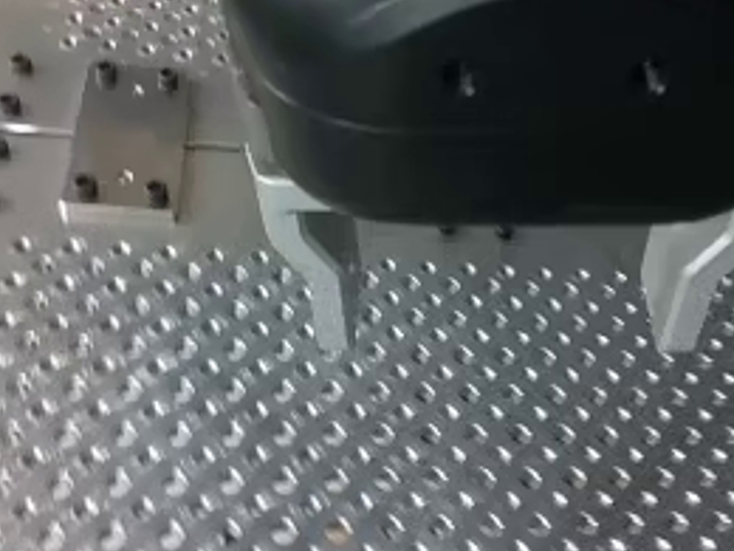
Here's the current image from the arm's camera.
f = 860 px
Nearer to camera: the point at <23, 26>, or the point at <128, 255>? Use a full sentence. Between the point at <23, 26> and the point at <128, 255>, the one more in the foreground is the point at <128, 255>.
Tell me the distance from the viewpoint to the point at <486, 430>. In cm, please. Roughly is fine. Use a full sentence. In this image, the depth of the point at <486, 430> is roughly 36 centimetres.
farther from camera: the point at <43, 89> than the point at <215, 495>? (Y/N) Y.
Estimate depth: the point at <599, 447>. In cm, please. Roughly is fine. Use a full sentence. From the viewpoint of this photo, the point at <599, 447> is 36 centimetres away.
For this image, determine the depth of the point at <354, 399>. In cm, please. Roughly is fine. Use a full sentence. The z-distance from the camera to the point at <354, 399> is 36 centimetres.
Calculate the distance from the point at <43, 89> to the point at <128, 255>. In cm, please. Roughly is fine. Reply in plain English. Straight-line distance, the point at <43, 89> to the point at <128, 255>: 12 centimetres.
